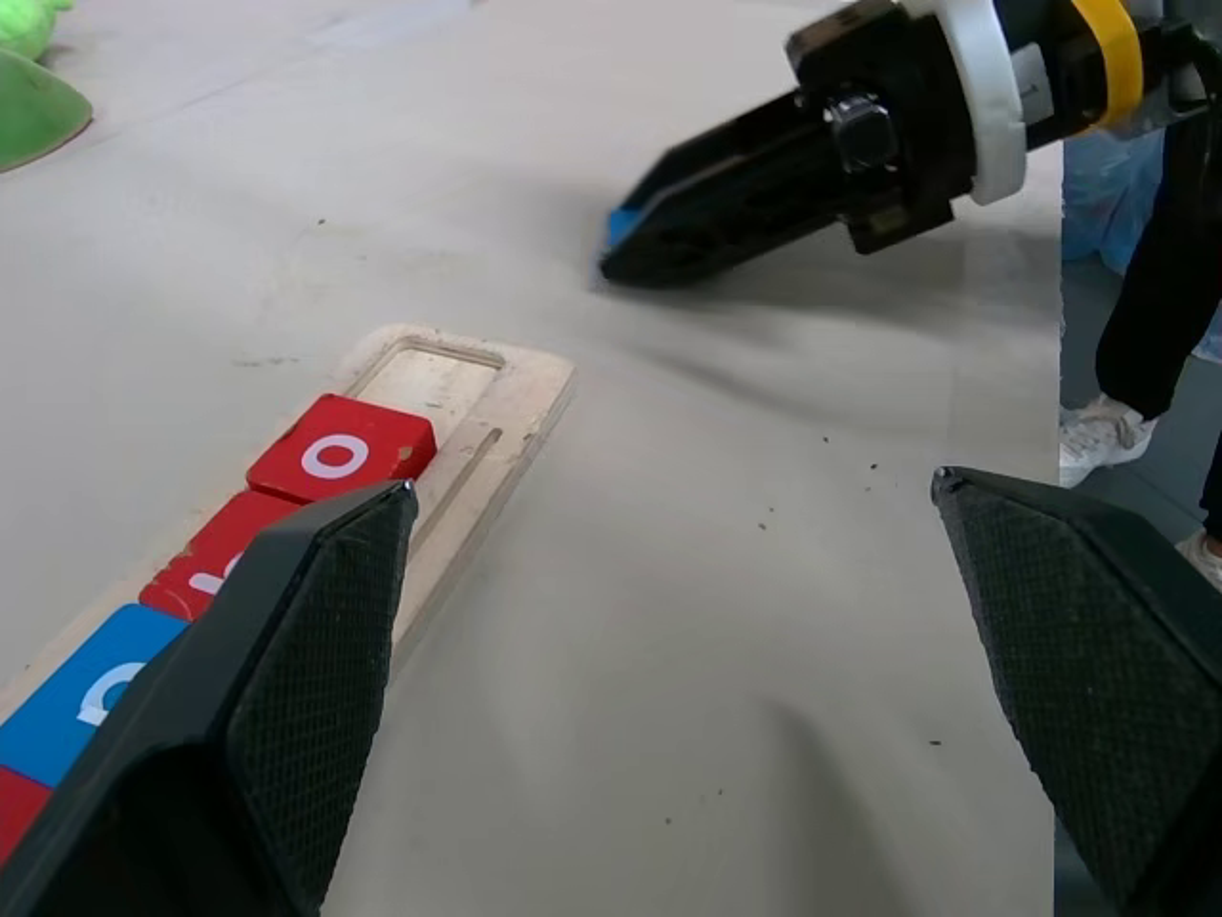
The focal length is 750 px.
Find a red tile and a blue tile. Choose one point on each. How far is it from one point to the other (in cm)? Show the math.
Red tile: pixel (350, 444), depth ~ 16.6 cm
Blue tile: pixel (52, 726), depth ~ 11.7 cm
Difference in the image plane ~ 5.5 cm
Depth difference = 16.6 - 11.7 = 4.9 cm
Straight-line distance = sqrt(difference in the image plane**2 + depth difference**2) = sqrt(5.5**2 + 4.9**2) = 7.4 cm
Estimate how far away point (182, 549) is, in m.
0.15
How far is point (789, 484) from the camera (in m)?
0.17
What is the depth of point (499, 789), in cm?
12.0
